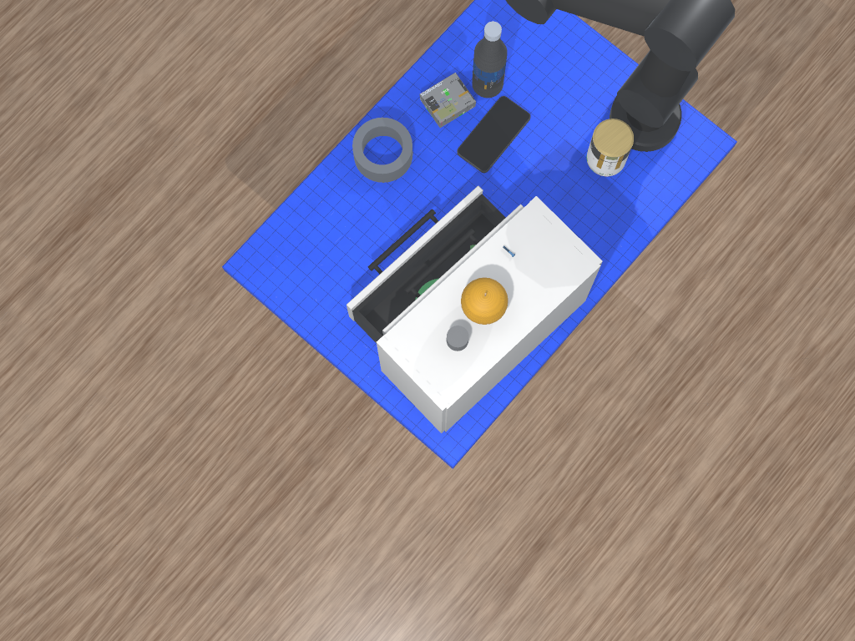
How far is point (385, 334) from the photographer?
7.337ft

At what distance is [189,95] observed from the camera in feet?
11.35

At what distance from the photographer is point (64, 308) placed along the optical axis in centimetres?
332.7

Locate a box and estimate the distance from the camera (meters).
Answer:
(447, 100), 2.556 meters

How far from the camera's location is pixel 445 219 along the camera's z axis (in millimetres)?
2416

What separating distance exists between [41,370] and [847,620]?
2.00 meters

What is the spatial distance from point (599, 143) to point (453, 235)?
12.32 inches

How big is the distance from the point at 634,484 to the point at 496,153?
3.396ft

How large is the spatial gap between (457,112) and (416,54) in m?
0.98

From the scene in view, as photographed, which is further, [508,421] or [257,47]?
[257,47]

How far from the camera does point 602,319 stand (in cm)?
331.7

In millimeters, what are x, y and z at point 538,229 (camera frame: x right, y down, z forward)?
(185, -153, 2279)

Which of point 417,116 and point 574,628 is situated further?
point 574,628

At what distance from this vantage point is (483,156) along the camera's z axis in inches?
100.33

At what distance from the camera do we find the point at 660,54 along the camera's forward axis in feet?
7.20

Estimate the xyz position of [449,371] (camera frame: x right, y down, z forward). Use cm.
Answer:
(3.6, 8.4, 222.1)

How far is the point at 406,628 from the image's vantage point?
10.309 ft
